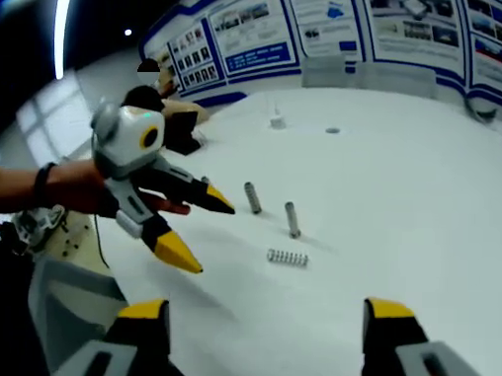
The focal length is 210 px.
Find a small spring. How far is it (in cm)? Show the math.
Location: (276, 256)
Edges: (267, 254), (308, 261)
Size in the image = √((308 − 267)² + (261 − 254)²) = 42 px
Actual size ≈ 5.5 cm
Distance from the camera = focal length × actual size ÷ size in the image = 210 × 5.5 ÷ 42 = 27.5 cm
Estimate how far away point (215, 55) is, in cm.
235.5
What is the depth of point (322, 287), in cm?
22.3
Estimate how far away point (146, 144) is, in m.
0.181
